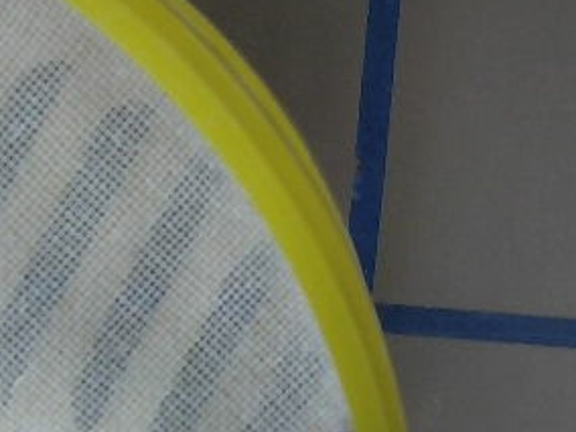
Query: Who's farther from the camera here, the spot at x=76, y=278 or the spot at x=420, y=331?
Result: the spot at x=420, y=331
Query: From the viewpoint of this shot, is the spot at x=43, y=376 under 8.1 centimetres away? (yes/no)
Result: no
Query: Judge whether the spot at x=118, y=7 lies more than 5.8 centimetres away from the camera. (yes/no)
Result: yes
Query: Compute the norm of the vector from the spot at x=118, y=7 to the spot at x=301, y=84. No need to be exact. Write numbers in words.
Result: seventeen centimetres
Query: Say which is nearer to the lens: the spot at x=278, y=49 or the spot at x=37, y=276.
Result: the spot at x=37, y=276
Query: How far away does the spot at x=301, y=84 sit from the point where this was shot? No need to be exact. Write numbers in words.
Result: twenty-nine centimetres
